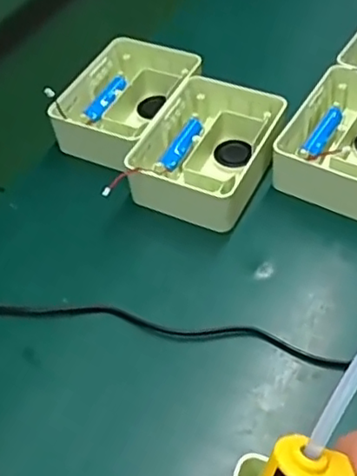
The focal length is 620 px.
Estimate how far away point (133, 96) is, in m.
0.608
